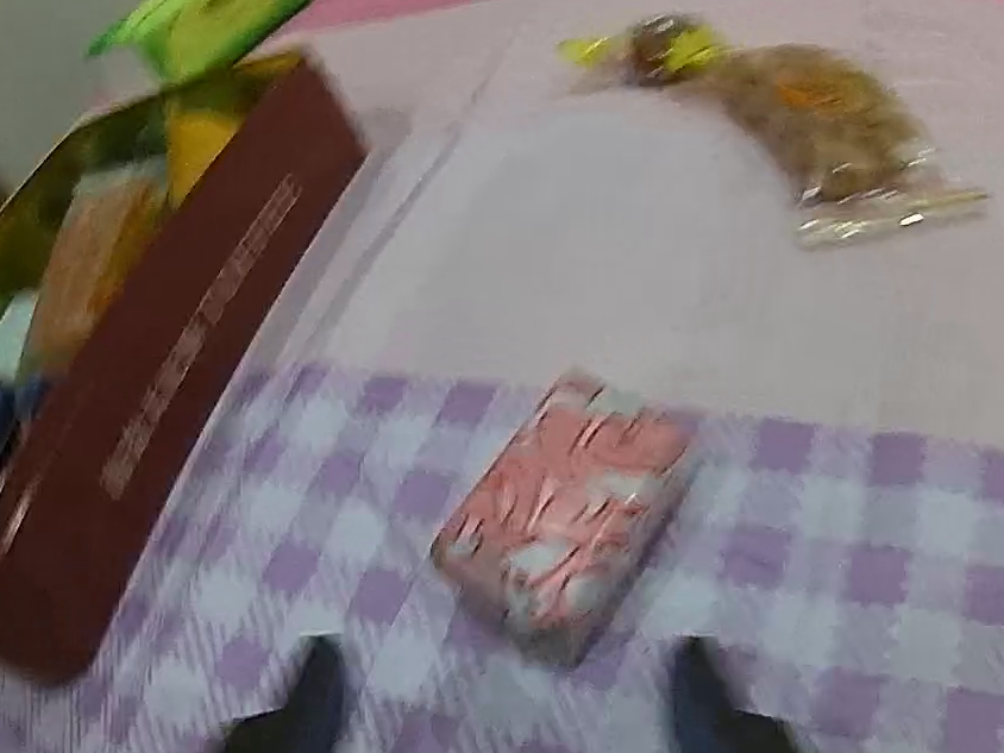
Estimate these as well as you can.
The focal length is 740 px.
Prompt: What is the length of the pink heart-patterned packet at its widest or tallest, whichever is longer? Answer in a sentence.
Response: I make the pink heart-patterned packet about 50 mm.

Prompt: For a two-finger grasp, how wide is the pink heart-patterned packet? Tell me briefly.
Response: Around 35 mm across.

